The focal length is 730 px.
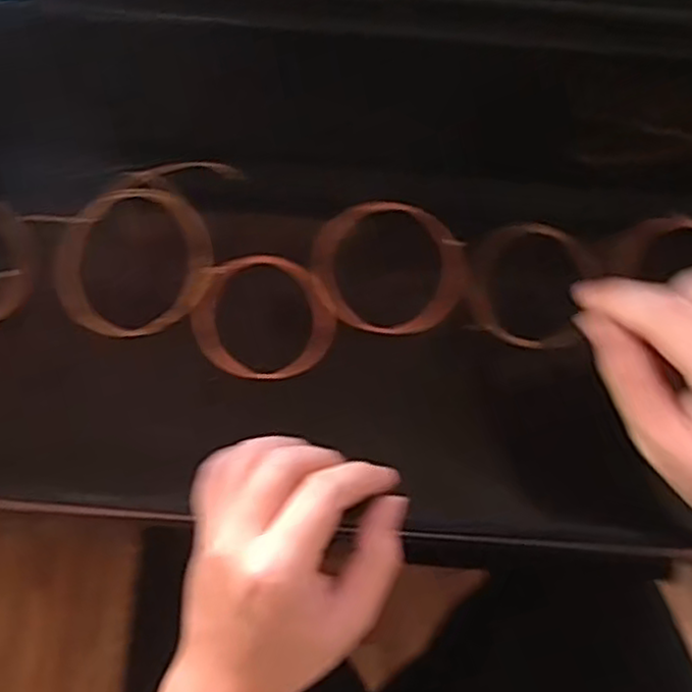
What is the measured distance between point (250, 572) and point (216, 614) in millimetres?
34

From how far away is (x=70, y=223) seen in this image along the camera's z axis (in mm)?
355

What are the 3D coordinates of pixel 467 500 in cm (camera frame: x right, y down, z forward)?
(7.3, 9.7, 47.3)

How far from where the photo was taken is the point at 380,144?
406 mm

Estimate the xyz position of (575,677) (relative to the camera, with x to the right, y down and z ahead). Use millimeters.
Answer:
(164, 242, 563)

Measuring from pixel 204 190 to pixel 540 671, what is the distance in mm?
427

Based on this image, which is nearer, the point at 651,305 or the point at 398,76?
the point at 651,305

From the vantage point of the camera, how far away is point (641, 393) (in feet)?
0.999

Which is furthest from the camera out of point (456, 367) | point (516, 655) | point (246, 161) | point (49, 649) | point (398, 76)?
point (49, 649)

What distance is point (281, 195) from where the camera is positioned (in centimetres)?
43.3

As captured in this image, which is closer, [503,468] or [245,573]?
[245,573]

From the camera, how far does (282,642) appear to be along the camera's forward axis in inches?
12.12

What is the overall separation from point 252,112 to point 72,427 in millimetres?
333

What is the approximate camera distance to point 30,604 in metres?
0.975

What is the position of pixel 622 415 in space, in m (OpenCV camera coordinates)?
(0.109, 0.028, 0.312)

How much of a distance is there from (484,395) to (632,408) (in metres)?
0.161

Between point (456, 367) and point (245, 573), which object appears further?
point (456, 367)

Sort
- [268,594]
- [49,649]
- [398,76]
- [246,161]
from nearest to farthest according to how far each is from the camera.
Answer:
[268,594] → [398,76] → [246,161] → [49,649]

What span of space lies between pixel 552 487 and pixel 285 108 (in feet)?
0.873

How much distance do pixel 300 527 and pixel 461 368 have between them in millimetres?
205

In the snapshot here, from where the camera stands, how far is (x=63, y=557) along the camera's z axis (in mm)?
996

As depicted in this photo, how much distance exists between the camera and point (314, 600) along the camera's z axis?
1.004 feet

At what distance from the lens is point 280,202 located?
0.436m
